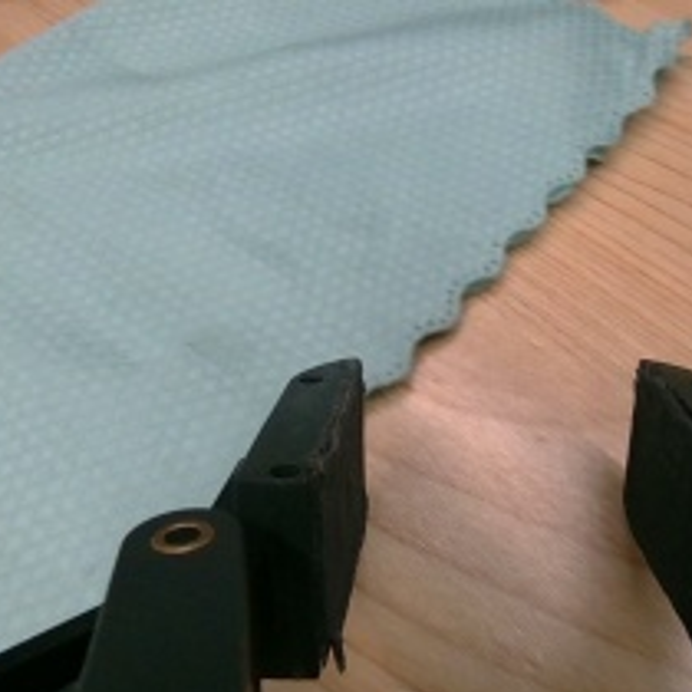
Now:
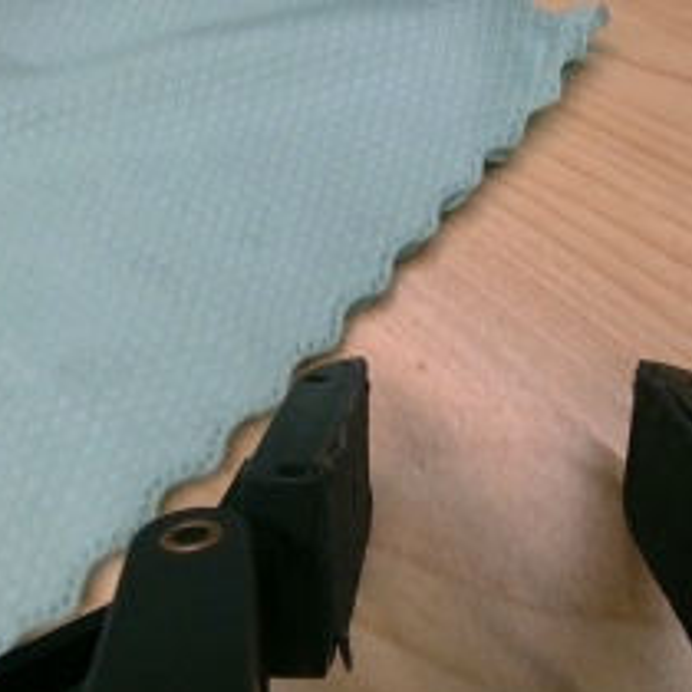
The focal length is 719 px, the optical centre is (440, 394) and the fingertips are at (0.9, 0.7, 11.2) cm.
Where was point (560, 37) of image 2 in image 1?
[648, 49]
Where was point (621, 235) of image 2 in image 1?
out of view
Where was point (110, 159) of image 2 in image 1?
[224, 158]
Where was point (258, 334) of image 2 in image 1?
[377, 314]
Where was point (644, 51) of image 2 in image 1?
out of view
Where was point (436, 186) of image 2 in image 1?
[540, 181]
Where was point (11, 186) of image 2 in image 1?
[131, 181]
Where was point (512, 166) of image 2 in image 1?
[609, 165]
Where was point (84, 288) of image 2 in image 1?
[205, 272]
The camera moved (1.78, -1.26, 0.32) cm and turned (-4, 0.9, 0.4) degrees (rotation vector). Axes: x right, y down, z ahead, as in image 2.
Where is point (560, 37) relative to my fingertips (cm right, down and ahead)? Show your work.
Same point in image 1: (648, 49)
Lens distortion: small
Without the rotation = (648, 49) rotated by (4, -0.9, -0.4) degrees = (641, -15)
Disparity in x = 641 − 560 = 81 px
Pixels from centre = 641 − 440 = 201 px
Depth = (focal length × move right − pixels from centre × move ahead) ÷ disparity = (719 × 1.78 − 201 × 0.32) ÷ 81 = (1279.82 − 64.32) ÷ 81 = 1215.5 ÷ 81 = 15.0 cm
Right of the camera = (x − centre x) × depth ÷ focal length = (560 − 440) × 15.0 ÷ 719 = 2.5 cm
Down from the camera = (y − centre y) × depth ÷ focal length = (37 − 394) × 15.0 ÷ 719 = -7.4 cm
Offset = (right, down, depth) − fingertips = (2.5, -7.4, 15.0) − (0.9, 0.7, 11.2) = (1.6, -8.1, 3.8) cm
Would closing now pinch that exact spot? no
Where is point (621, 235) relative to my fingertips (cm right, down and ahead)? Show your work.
Same point in image 1: out of view, so can't triangulate
Estimated depth ≈ 13.3 cm
Right of the camera = (x − centre x) × depth ÷ focal length = (621 − 440) × 13.3 ÷ 719 = 3.3 cm
Down from the camera = (y − centre y) × depth ÷ focal length = (235 − 394) × 13.3 ÷ 719 = -2.9 cm
Offset = (right, down, depth) − fingertips = (3.3, -2.9, 13.3) − (0.9, 0.7, 11.2) = (2.4, -3.6, 2.1) cm
Would closing now pinch that exact spot? no
